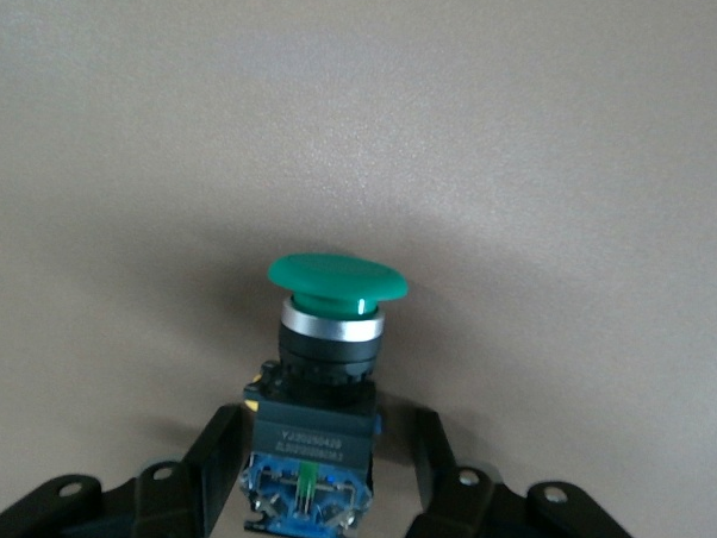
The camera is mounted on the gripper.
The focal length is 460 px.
- How far away does the spot at pixel (477, 324) sit from the point where this was shot?
- Roughly 0.148 metres
- Compute the depth of the spot at pixel (662, 460) in camera coordinates.
- Roughly 0.151 metres
- What depth does the camera see the spot at pixel (530, 185) at?
- Roughly 0.143 metres
